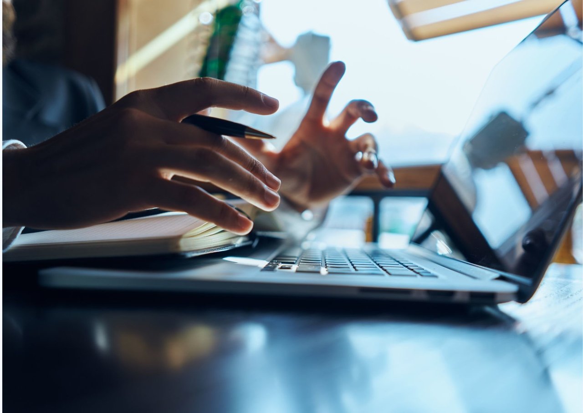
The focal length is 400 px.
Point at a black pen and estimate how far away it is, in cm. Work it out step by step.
Pixel: (226, 128)
Edge pixels: (182, 119), (274, 138)
Span in the image = √((274 − 182)² + (138 − 119)²) = 94 px
Real span ≈ 6.0 cm
Distance from the camera = focal length × real span / span in the image = 400 × 6.0 / 94 = 25.5 cm
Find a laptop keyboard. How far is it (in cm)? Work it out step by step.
Pixel: (346, 262)
Edge pixels: (271, 260), (435, 274)
Span in the image = √((435 − 271)² + (274 − 260)²) = 165 px
Real span ≈ 11.8 cm
Distance from the camera = focal length × real span / span in the image = 400 × 11.8 / 165 = 28.6 cm
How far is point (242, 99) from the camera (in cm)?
26.7
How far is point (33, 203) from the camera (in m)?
0.25
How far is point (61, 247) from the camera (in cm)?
23.8
